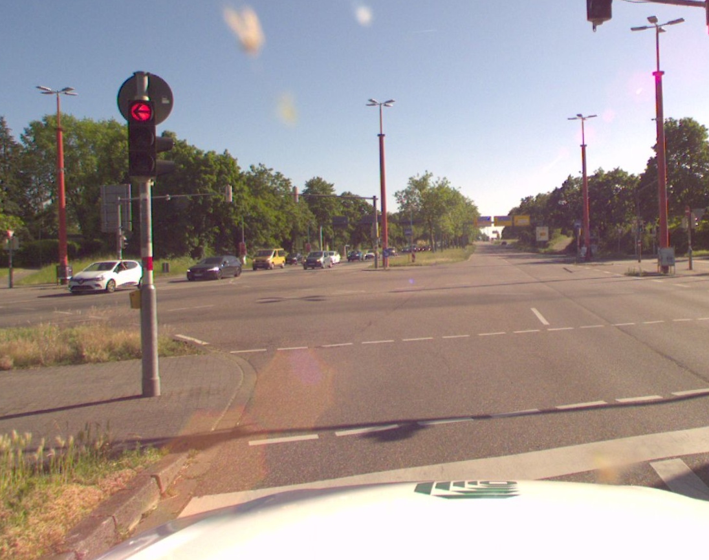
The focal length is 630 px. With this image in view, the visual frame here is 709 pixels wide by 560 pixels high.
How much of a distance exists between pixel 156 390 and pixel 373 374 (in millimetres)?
2420

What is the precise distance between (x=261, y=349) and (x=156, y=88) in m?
4.49

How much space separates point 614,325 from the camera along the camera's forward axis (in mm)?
11347

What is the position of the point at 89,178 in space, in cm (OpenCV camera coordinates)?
(-3061, -1225, 8091)

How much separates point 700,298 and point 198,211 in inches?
2225

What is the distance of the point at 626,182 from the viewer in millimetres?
67127

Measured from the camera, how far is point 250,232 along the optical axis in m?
78.0

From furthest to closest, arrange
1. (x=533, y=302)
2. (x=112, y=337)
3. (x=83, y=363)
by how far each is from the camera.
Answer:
(x=533, y=302) → (x=112, y=337) → (x=83, y=363)

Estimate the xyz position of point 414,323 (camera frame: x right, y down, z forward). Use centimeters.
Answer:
(134, 86, 1292)

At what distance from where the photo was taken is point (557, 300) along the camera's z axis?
1672 cm

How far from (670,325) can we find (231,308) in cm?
1117

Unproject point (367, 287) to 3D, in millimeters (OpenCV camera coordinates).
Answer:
(714, 256, 24945)

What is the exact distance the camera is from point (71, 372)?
9.13 metres

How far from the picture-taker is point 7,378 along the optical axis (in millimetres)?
9041

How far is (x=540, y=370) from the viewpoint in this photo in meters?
7.62

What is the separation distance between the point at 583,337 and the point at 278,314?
26.0ft

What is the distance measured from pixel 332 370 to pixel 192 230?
65.7 m

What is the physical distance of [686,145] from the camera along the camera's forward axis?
58.7m

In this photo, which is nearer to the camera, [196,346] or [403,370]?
[403,370]

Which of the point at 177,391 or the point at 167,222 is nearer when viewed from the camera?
the point at 177,391

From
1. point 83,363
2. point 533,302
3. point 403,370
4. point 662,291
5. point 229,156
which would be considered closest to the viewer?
point 403,370

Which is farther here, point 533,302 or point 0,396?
point 533,302

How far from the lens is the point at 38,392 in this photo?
7.99m
